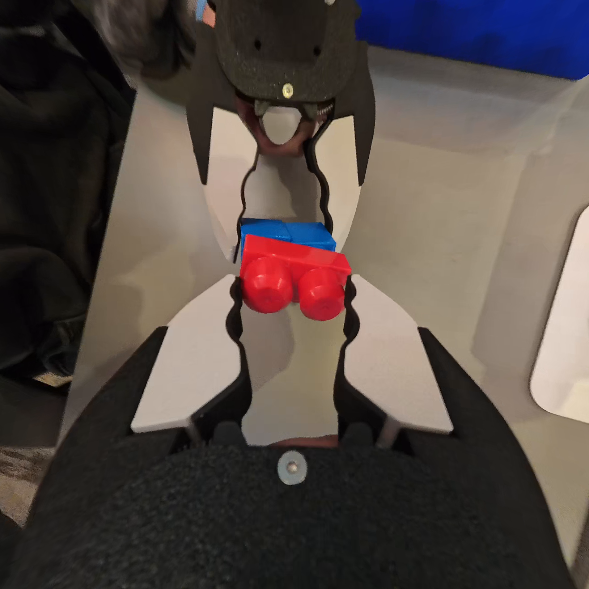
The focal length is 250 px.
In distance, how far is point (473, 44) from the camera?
0.24 meters

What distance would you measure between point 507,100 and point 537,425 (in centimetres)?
34.3

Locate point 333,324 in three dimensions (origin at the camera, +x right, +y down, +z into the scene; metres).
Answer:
(0.043, 0.033, 0.271)

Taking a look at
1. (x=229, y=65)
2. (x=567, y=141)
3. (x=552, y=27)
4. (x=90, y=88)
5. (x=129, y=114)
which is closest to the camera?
(x=229, y=65)

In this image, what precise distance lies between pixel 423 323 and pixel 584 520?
268 millimetres

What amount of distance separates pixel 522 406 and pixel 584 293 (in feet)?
0.44

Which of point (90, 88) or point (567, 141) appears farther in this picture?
point (90, 88)

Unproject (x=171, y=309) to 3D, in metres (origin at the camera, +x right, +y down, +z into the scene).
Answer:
(-0.137, 0.017, 0.278)

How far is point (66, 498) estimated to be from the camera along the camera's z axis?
48 mm

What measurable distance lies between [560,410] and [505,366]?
6.9 centimetres

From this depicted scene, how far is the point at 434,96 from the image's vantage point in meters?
0.26

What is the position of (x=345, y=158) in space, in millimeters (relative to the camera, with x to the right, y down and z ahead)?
(33, -87, 159)

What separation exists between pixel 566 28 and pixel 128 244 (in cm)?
45.1

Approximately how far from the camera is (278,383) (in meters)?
0.28

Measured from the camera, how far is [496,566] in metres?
0.04

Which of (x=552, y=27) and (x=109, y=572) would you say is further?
(x=552, y=27)

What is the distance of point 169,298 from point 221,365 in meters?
0.23

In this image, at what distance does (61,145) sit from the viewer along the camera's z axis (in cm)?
30.7

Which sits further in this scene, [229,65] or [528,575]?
[229,65]

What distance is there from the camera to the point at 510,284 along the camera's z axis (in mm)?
262

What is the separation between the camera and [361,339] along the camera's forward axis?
8.5cm

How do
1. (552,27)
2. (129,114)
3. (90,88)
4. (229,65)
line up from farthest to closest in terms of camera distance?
(129,114) > (90,88) > (552,27) > (229,65)

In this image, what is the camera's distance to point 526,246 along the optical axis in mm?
261
